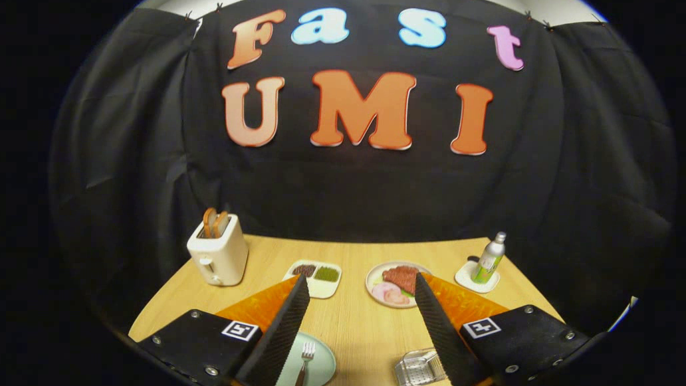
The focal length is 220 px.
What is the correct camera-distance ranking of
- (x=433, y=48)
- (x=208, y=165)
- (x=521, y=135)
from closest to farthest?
(x=433, y=48)
(x=521, y=135)
(x=208, y=165)

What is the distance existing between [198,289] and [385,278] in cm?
57.0

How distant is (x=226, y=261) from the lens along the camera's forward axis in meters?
0.508

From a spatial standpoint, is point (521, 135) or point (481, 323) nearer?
point (481, 323)

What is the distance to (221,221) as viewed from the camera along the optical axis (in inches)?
22.01

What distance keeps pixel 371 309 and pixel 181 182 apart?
3.292ft

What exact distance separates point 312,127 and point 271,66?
0.339 meters

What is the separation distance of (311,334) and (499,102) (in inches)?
41.40

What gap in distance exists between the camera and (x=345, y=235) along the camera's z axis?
0.892 m

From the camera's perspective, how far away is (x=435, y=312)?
0.091m

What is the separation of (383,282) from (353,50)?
2.840ft

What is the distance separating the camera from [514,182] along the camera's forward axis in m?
0.721

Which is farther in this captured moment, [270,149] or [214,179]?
[214,179]

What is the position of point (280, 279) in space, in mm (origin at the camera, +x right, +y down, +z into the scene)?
(-191, 296, 589)

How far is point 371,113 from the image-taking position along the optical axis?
27.28 inches

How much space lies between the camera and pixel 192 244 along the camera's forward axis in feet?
1.518

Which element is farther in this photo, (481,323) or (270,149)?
(270,149)

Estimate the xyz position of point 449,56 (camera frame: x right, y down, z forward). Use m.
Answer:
(0.379, -0.577, 0.576)

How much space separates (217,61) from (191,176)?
0.628m

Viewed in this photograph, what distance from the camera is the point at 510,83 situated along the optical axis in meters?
0.573

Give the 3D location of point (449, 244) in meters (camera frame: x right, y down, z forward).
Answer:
(0.393, 0.225, 0.728)

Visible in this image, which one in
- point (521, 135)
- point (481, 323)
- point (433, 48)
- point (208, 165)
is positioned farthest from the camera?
point (208, 165)

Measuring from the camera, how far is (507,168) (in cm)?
70.5
